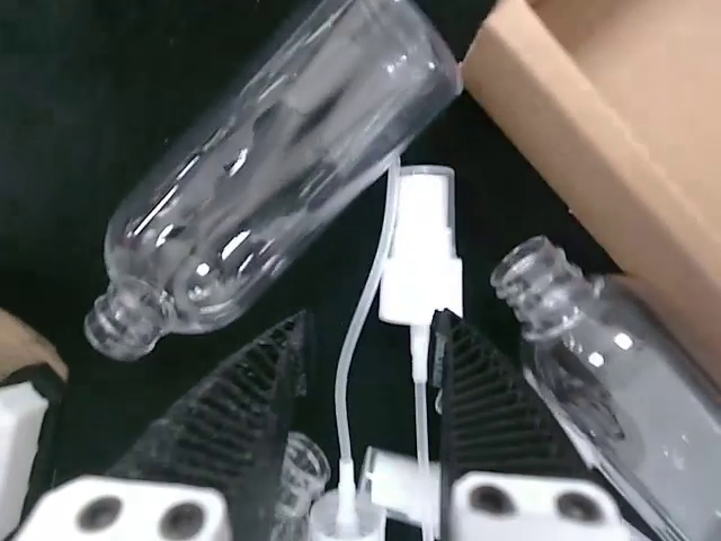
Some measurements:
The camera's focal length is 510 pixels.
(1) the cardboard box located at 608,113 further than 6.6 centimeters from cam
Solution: yes
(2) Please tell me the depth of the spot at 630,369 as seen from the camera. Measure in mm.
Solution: Looks like 123 millimeters.
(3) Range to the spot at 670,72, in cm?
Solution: It's 13.9 centimeters away.
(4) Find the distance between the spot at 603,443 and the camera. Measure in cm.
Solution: Roughly 12.7 centimeters.
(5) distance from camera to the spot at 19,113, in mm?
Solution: About 154 millimeters from the camera.
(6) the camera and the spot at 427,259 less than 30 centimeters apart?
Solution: yes
